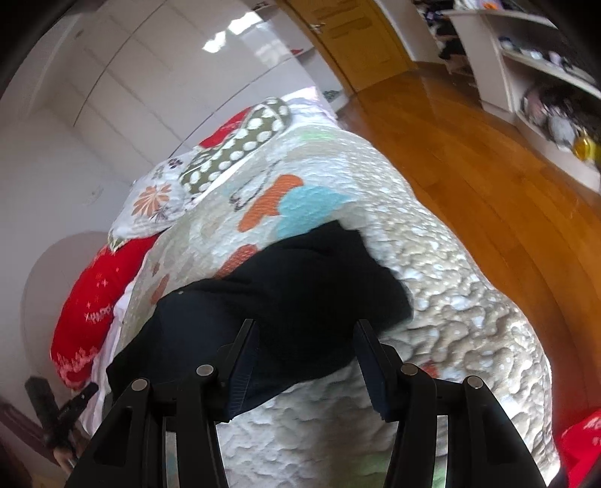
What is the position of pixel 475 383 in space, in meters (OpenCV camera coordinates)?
(0.062, 0.042, 0.057)

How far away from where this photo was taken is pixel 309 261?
19.0 centimetres

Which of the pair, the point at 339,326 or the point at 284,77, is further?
the point at 284,77

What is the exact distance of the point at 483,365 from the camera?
0.10 meters

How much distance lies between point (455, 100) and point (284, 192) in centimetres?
167.5

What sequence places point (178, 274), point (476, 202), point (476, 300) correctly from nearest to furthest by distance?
point (476, 300) < point (178, 274) < point (476, 202)

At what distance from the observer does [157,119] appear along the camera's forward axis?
1.51 metres

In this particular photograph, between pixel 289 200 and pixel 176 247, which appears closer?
pixel 289 200

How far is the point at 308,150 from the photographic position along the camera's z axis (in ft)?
1.26

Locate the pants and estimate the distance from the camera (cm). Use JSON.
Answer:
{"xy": [286, 293], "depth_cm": 18.4}

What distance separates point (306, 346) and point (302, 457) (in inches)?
3.32

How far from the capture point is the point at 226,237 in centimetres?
34.9

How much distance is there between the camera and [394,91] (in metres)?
1.56

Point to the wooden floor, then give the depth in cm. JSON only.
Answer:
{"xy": [470, 180], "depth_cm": 72.2}

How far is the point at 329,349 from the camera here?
0.15 metres

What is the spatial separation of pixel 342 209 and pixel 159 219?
2.301 feet

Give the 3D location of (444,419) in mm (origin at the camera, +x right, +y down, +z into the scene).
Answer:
(82, 88, 92)

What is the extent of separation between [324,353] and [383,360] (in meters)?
0.08

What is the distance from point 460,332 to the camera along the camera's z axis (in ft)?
0.42
